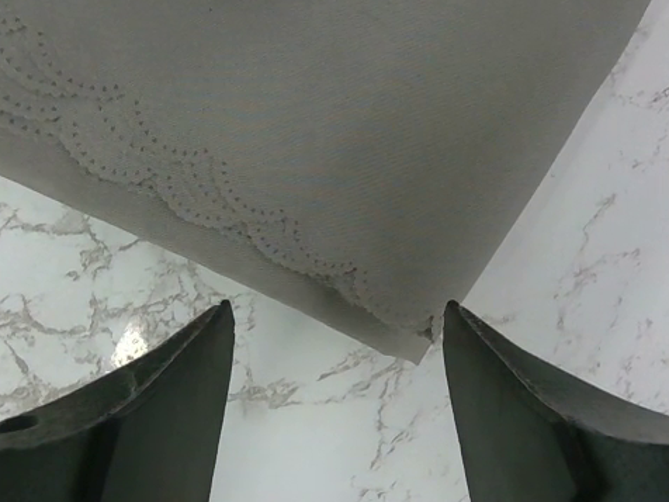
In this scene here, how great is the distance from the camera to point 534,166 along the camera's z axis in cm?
20.6

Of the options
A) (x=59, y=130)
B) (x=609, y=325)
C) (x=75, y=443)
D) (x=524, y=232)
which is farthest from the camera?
(x=609, y=325)

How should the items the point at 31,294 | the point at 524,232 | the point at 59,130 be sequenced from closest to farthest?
the point at 59,130 → the point at 31,294 → the point at 524,232

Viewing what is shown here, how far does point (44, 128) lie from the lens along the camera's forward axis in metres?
0.17

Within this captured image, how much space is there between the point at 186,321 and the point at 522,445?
0.500 feet

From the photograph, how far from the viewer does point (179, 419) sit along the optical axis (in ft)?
0.33

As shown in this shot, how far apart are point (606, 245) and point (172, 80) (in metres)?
0.20

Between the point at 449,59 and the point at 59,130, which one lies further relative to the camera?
the point at 449,59

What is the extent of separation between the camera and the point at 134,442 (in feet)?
0.27

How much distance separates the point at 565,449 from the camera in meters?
0.07

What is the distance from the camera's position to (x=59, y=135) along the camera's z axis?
175mm

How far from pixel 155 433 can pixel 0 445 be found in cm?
3.0

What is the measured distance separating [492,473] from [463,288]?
100 mm

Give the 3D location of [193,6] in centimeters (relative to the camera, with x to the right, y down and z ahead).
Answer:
(-4.6, -7.9, 17.7)

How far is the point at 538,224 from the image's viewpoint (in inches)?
9.34

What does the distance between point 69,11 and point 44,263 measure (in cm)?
8.5

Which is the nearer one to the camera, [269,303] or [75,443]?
[75,443]

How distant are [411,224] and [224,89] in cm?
8.0

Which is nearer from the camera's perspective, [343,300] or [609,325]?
[343,300]

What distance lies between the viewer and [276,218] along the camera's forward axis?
0.20 meters

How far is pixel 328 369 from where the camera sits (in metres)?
0.23

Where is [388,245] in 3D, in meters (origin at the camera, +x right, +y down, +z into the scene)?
(0.019, -0.002, 0.196)

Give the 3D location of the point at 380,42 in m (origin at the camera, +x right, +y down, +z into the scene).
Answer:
(0.016, -0.073, 0.192)
